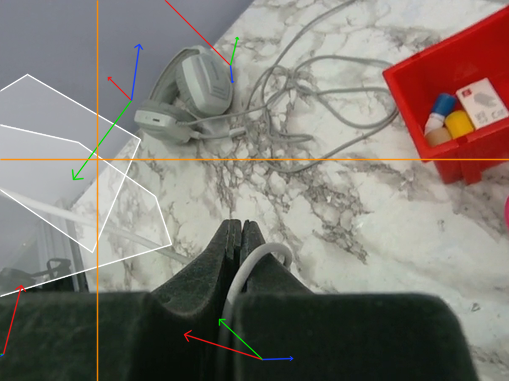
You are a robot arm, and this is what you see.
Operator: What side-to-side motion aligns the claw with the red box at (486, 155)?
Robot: 212 millimeters to the right
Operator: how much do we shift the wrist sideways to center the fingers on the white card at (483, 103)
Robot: 235 millimeters to the right
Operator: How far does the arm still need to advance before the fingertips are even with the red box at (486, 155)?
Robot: 145 millimeters
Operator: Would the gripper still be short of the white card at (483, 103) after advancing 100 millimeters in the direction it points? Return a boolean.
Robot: true
